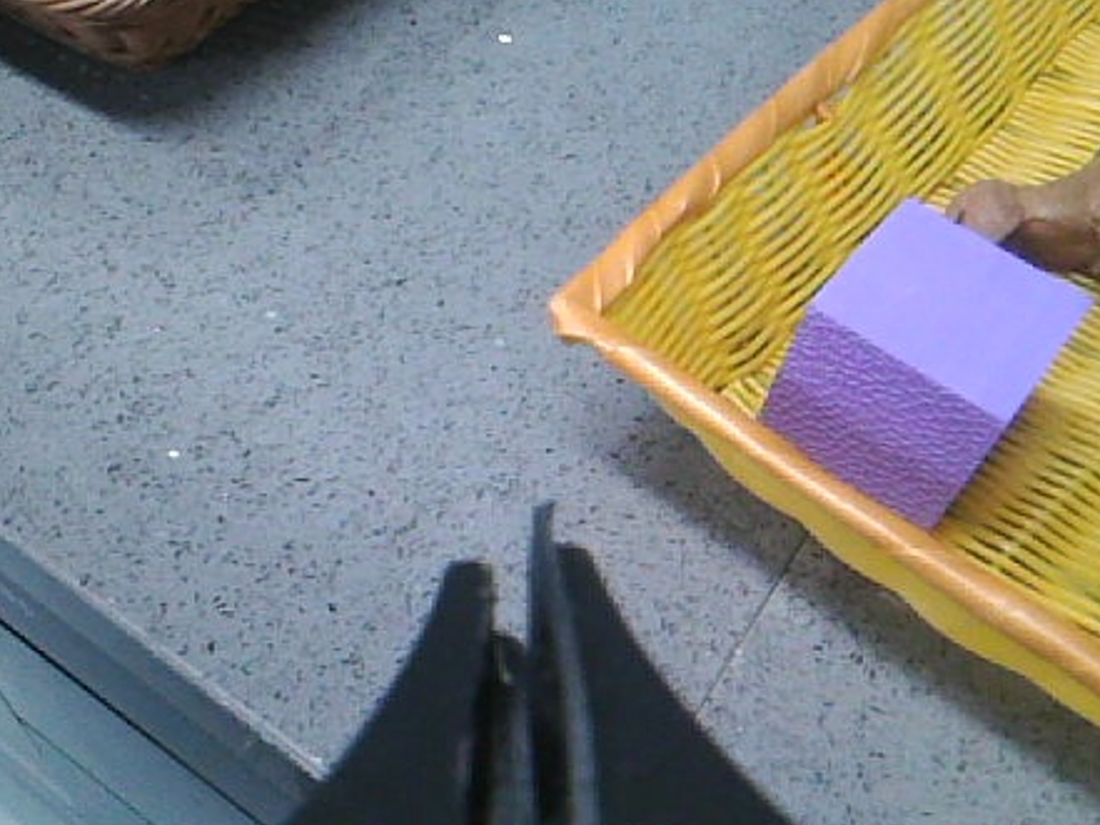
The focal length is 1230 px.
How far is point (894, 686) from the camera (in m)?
0.345
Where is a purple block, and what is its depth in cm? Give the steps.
Pixel: (931, 337)
Edges: (823, 290), (1010, 417)
Size in pixels = sqrt((1010 - 823)^2 + (417 - 290)^2) = 226 px
True size ≈ 5.8 cm
Depth = focal length * true size / size in pixels = 1230 * 5.8 / 226 = 31.6 cm
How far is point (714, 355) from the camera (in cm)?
38.6
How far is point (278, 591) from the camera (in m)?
0.358
